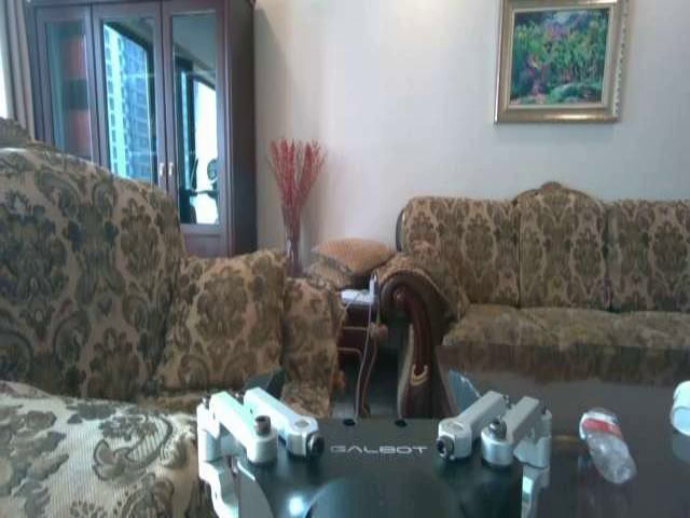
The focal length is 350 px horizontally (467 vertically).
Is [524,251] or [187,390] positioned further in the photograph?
[524,251]

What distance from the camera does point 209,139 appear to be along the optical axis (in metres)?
2.439

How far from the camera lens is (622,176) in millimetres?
2428

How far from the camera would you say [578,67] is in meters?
2.403

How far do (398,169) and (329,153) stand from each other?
535 mm

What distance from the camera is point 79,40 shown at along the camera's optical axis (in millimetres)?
2558

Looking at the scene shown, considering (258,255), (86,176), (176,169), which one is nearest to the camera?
(86,176)

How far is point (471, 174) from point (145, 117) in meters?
2.381

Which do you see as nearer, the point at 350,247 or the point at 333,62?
the point at 350,247

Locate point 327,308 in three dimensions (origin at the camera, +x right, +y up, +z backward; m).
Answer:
(-0.084, -0.132, -1.311)

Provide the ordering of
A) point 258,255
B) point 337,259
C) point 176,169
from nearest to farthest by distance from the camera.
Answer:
point 258,255 < point 337,259 < point 176,169

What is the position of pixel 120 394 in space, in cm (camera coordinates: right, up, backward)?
(-67.3, -29.5, -101.9)

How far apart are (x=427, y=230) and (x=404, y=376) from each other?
804 millimetres

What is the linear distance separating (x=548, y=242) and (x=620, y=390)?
4.446 feet

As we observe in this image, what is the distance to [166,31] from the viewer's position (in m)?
2.372

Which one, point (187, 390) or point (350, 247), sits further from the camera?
point (350, 247)

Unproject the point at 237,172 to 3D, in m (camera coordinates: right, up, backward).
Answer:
(-0.794, 0.471, -2.483)

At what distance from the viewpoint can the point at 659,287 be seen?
6.840 feet

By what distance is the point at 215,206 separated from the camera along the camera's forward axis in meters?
2.483

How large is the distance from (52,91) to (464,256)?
309.9cm

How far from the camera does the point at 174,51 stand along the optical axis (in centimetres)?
239.9

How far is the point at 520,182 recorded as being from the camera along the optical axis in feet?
8.275

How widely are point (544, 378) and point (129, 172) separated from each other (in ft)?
8.887
